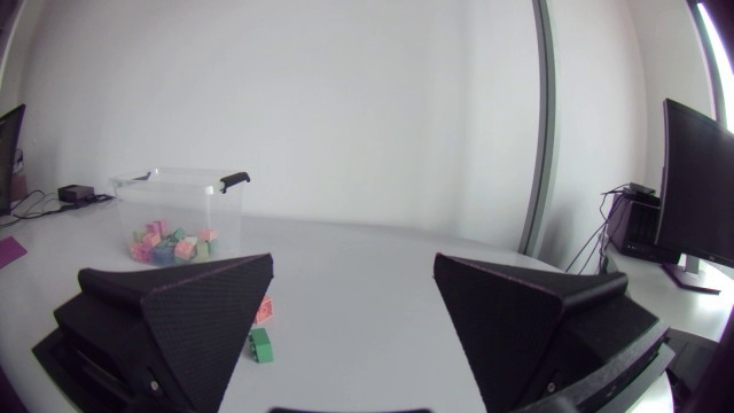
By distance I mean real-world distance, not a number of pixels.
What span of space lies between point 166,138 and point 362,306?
85.4 cm

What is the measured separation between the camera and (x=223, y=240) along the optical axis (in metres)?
0.436

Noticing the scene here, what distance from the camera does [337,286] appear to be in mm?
447

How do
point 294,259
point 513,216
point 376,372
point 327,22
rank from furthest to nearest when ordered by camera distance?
point 513,216 > point 327,22 > point 294,259 > point 376,372

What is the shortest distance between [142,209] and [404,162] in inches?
27.74

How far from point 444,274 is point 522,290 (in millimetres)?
43

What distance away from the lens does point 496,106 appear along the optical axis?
0.772 m

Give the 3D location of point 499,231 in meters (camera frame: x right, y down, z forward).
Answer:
(0.534, 0.141, 0.866)

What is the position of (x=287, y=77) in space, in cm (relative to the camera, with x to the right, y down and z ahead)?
(-21.2, -35.5, 72.4)

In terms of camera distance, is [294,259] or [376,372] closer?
[376,372]

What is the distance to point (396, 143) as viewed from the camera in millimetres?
784

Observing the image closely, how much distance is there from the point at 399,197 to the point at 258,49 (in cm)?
66.0

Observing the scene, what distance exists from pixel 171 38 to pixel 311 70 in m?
0.588

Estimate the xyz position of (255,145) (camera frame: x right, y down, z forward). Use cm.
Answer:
(-31.6, -15.0, 76.2)

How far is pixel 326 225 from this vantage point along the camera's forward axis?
770mm

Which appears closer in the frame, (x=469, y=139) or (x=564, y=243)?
(x=469, y=139)

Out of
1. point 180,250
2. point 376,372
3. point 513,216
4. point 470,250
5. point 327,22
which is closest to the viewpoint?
point 376,372

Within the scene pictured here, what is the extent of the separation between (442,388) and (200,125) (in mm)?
919

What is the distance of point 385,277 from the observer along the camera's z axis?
0.492 meters

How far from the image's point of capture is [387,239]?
0.702 metres

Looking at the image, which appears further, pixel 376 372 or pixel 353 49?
pixel 353 49

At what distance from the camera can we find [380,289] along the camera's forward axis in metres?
0.444

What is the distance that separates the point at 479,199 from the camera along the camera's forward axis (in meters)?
0.835
